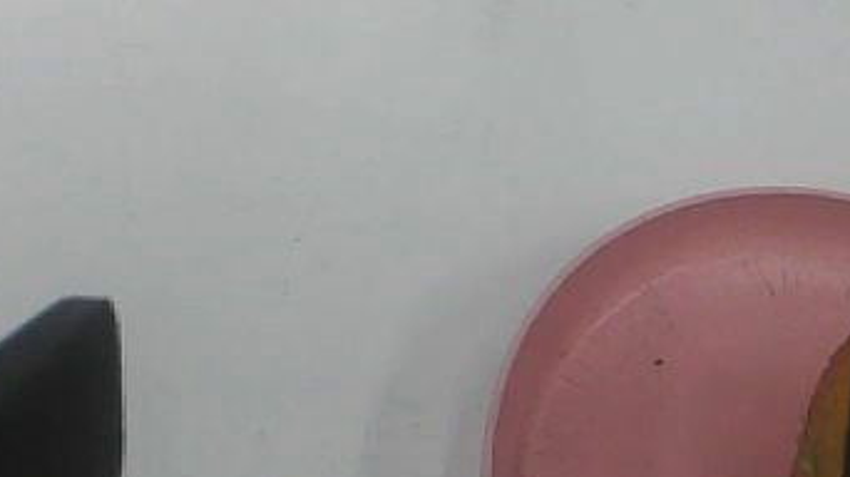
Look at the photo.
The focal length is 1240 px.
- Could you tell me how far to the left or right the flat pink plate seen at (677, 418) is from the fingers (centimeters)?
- 5.9 cm right.
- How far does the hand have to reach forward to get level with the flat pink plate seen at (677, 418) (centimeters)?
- About 21.7 cm.
